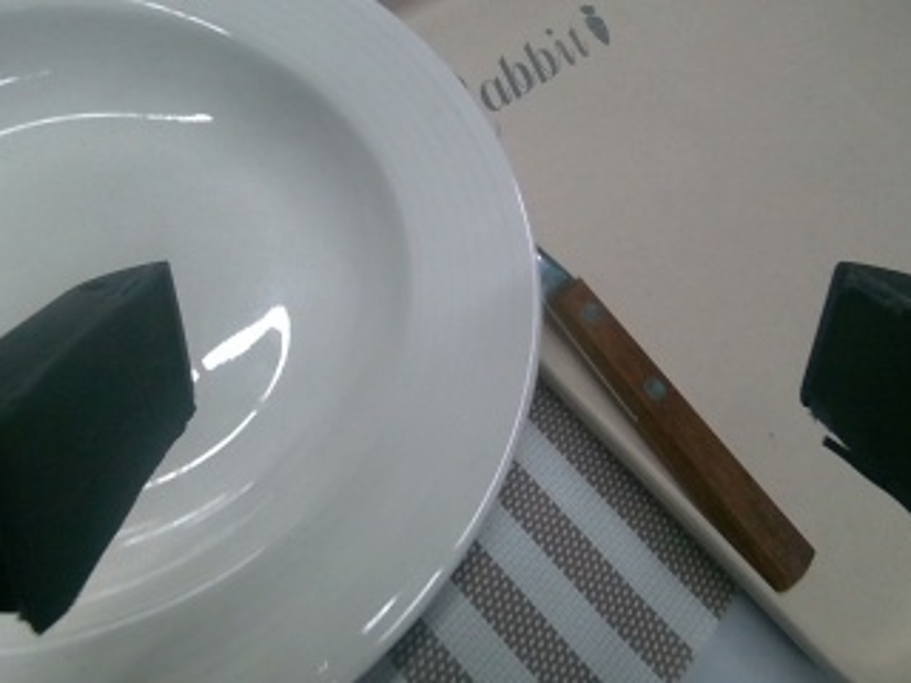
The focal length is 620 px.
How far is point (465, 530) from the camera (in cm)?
12.4
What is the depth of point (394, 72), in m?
0.169
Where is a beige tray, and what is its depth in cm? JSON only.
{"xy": [750, 146], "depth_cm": 22.7}
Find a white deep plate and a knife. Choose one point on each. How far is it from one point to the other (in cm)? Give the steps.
White deep plate: pixel (251, 140), depth ≈ 17.6 cm
Knife: pixel (721, 488), depth ≈ 16.1 cm
Gap in the image plane ≈ 16.0 cm
Depth gap = 17.6 - 16.1 = 1.5 cm
Total distance = √(gap in the image plane² + depth gap²) = √(16.0² + 1.5²) = 16.1 cm
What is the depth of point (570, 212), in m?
0.200
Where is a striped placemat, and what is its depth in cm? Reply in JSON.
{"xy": [585, 596], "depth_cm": 15.7}
